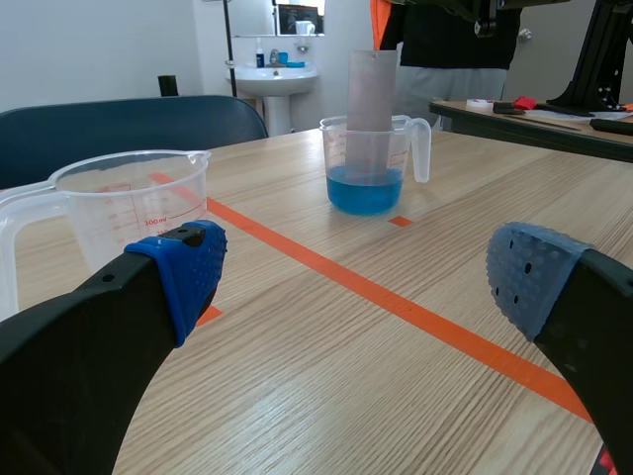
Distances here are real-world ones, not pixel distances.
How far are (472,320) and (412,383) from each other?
0.072 meters

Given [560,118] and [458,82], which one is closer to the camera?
[560,118]

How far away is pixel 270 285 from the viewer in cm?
28.3

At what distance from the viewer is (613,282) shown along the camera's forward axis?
7.4 cm

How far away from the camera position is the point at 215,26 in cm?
218.3

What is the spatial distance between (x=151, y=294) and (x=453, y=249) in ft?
0.949

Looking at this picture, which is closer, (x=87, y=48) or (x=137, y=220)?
(x=137, y=220)

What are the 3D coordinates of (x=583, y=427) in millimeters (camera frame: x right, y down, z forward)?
(122, 85, 178)

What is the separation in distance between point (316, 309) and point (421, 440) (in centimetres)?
10.8

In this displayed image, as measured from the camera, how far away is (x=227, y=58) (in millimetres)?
2287

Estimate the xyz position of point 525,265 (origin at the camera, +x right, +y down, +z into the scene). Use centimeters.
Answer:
(5.1, 0.5, 9.7)

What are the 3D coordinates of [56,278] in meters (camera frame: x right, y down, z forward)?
(-0.199, 0.026, 0.291)

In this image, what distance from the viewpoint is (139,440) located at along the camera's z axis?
6.73 inches

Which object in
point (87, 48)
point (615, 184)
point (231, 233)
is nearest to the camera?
point (231, 233)

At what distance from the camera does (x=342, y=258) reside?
0.318m

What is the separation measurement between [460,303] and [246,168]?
0.372m

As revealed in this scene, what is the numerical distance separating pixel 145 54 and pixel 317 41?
103.8 cm

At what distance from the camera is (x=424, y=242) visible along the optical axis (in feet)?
1.128

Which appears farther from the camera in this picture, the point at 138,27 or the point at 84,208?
the point at 138,27

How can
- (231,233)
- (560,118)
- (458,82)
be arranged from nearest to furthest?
(231,233) → (560,118) → (458,82)

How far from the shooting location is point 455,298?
0.884ft

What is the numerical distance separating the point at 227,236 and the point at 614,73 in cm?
99.8

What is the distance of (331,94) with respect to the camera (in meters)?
2.637
